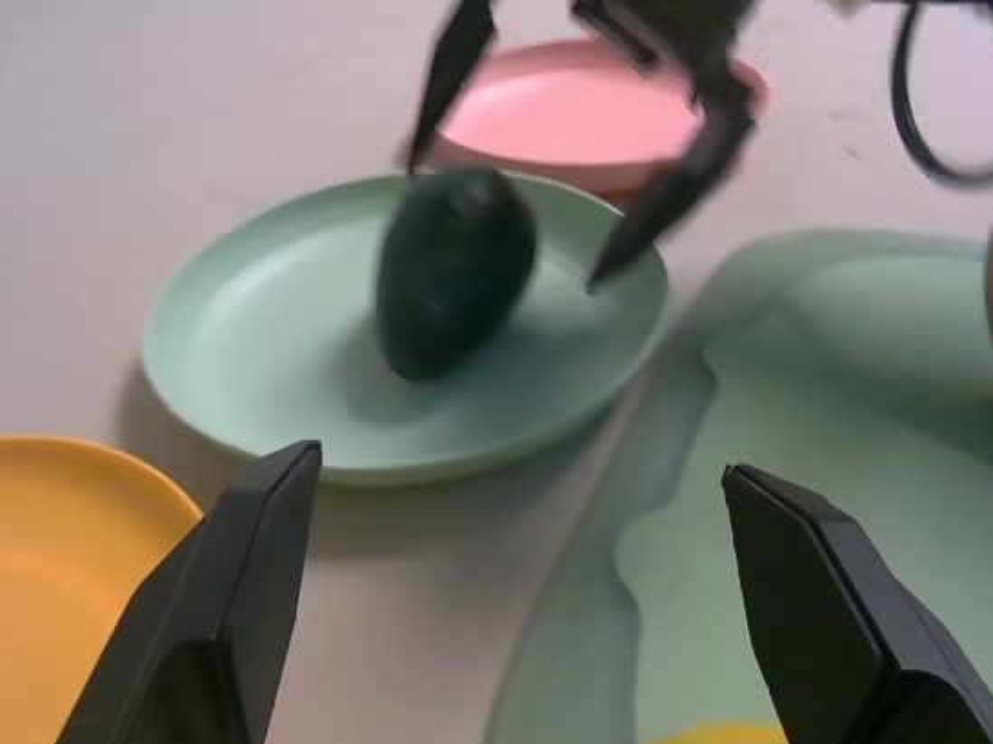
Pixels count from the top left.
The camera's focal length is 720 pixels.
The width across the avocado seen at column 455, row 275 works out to 5.1 centimetres.
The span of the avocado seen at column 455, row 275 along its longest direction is 7.6 centimetres.
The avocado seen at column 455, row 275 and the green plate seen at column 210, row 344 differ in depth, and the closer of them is the avocado.
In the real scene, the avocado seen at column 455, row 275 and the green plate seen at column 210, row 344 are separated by 10.4 centimetres, point to point.
